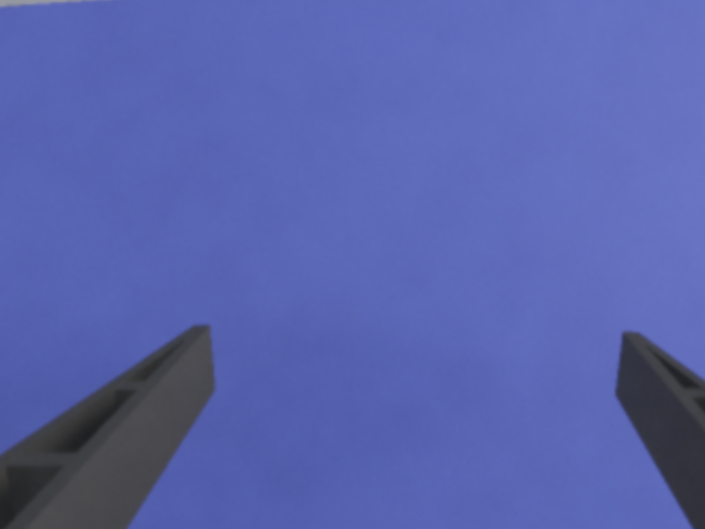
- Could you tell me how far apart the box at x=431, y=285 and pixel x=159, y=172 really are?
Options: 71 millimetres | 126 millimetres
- 71 millimetres
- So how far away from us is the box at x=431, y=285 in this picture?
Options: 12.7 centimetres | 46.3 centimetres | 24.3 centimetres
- 12.7 centimetres
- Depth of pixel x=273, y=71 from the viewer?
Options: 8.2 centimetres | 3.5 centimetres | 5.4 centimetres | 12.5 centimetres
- 12.5 centimetres
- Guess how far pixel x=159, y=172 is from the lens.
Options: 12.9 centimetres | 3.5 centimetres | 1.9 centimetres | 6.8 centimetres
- 12.9 centimetres
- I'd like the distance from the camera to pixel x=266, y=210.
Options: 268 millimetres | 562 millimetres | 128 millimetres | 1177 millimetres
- 128 millimetres
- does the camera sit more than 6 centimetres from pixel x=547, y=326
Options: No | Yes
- Yes
